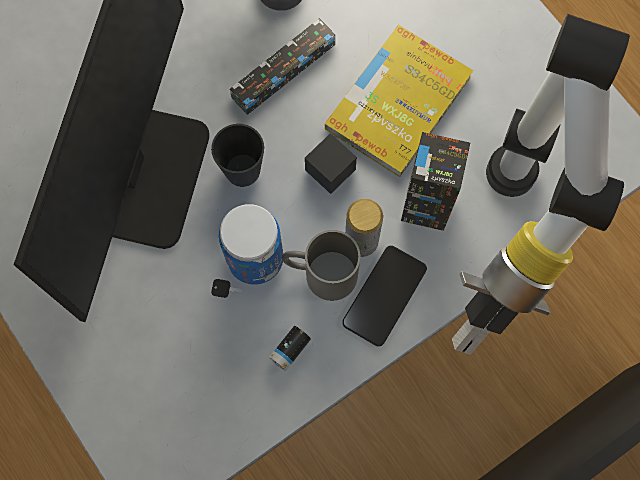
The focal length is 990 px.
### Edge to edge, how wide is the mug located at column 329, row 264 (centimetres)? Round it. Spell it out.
Nine centimetres.

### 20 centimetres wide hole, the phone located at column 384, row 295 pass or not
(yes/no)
Yes.

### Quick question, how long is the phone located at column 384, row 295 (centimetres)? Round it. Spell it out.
Fifteen centimetres.

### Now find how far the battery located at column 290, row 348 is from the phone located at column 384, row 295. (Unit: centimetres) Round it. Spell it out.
Seventeen centimetres.

